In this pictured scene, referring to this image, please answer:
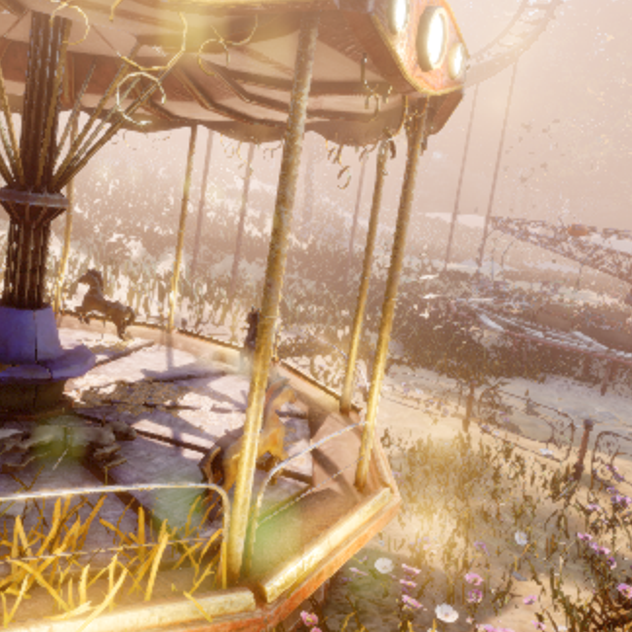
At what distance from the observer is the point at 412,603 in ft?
18.6

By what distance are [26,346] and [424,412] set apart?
8.06m

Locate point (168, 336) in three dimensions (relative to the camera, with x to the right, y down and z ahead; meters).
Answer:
(-2.38, 0.31, 9.74)

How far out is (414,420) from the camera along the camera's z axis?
40.3 ft

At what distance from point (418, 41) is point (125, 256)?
22868mm

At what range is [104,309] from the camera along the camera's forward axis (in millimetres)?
9037

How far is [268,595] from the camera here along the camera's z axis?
3825 mm

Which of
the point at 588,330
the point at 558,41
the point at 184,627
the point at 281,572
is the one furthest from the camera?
the point at 558,41

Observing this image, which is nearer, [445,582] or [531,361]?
[445,582]

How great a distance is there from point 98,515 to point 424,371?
12.8 m

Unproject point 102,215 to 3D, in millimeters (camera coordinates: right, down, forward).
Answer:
(-11359, -5332, 31404)

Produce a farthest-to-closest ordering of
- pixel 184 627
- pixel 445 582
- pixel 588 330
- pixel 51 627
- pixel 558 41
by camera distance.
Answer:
pixel 558 41 > pixel 588 330 > pixel 445 582 > pixel 184 627 > pixel 51 627

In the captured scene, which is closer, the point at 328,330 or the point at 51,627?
the point at 51,627

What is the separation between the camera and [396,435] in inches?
454

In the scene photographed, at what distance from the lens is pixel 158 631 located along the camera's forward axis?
133 inches

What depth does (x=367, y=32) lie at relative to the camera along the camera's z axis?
3.46m

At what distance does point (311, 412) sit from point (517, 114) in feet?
237

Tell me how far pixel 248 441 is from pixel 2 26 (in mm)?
5675

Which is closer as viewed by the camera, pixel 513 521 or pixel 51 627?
pixel 51 627

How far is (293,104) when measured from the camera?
3429 millimetres

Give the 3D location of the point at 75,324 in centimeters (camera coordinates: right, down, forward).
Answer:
(-390, 14, 963)

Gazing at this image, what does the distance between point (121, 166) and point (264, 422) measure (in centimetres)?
4410

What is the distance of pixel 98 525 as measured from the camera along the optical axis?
438cm
